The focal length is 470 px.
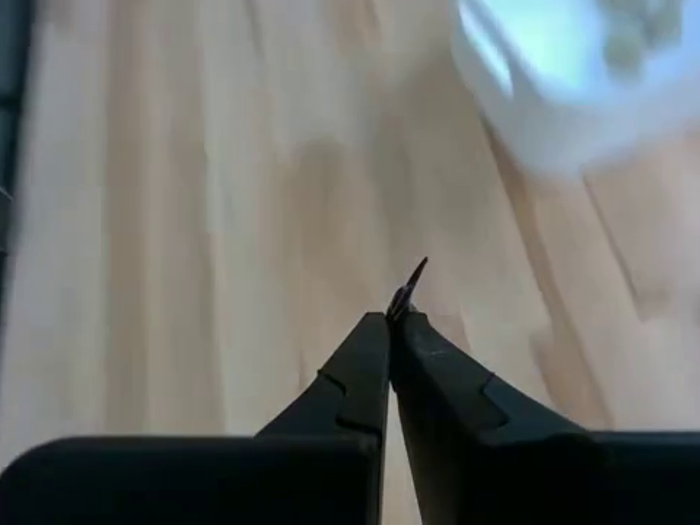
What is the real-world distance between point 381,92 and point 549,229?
13.9 centimetres

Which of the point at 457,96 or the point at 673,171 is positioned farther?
the point at 457,96

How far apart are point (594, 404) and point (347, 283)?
13.7 cm

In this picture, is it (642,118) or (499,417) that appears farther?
(642,118)

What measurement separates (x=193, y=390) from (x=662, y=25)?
34.1 centimetres

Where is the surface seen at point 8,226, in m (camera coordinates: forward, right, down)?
(0.312, -0.225, -0.023)

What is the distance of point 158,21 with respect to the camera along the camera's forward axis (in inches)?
14.73

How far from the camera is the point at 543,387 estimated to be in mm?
231

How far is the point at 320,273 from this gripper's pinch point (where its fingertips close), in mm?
167

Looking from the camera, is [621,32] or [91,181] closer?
[621,32]

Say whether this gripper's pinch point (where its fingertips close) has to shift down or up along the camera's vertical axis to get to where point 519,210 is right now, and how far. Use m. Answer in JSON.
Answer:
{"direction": "up", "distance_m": 0.047}

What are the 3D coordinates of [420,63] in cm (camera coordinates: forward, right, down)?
(31.6, 4.7, -13.3)

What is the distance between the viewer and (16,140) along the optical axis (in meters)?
0.351

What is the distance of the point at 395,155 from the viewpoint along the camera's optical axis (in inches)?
11.55

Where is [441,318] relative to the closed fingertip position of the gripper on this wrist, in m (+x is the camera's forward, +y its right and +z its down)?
(0.143, 0.037, 0.012)

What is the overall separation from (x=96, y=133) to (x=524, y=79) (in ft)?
0.952

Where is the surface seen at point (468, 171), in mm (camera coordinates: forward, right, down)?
(281, 70, -54)

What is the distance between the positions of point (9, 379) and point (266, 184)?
191mm

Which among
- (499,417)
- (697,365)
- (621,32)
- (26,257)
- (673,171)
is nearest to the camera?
(499,417)

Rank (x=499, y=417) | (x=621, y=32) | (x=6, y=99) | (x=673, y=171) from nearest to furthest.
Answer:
(x=499, y=417), (x=673, y=171), (x=621, y=32), (x=6, y=99)

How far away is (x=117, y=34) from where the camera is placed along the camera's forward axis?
376 millimetres

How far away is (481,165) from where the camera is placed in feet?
0.922

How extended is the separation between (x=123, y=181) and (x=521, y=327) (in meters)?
0.267

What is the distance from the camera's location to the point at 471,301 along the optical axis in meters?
0.253

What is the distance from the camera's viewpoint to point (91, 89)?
0.358 metres

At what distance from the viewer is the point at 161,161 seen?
322 millimetres

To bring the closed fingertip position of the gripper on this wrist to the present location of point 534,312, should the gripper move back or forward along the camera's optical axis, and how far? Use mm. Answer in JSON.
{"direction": "forward", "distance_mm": 136}
